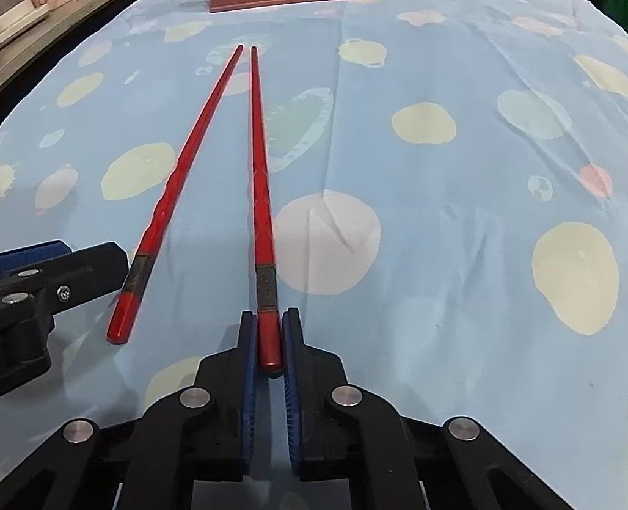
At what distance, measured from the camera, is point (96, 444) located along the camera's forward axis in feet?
0.20

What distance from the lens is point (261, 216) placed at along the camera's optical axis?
0.501 ft

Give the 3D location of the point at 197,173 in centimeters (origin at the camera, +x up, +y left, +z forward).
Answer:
(4.1, 5.8, 17.9)

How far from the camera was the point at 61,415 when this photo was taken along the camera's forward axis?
0.11 metres

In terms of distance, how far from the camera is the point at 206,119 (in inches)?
7.97

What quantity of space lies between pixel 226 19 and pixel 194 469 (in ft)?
1.18

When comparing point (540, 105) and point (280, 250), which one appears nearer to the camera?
point (280, 250)

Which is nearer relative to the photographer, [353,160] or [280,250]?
[280,250]

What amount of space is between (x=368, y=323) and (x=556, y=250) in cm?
8.2

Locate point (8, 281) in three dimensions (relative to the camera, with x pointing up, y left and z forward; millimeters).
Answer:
(-8, 79, 75)

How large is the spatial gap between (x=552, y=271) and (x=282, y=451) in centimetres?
11.4

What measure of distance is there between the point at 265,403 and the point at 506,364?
7.9 centimetres

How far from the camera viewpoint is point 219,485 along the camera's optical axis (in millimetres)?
97

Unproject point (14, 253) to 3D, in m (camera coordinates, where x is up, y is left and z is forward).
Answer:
(-0.002, 0.124, 0.122)

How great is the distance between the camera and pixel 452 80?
199 mm

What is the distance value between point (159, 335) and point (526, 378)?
0.425ft

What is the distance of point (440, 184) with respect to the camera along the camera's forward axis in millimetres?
155

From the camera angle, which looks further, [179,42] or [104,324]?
[179,42]

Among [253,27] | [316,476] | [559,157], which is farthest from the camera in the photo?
[253,27]

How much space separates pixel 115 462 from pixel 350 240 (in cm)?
11.0

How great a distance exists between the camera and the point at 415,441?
0.07 m

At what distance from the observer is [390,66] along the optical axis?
0.708ft

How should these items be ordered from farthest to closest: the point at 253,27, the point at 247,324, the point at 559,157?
the point at 253,27 → the point at 559,157 → the point at 247,324
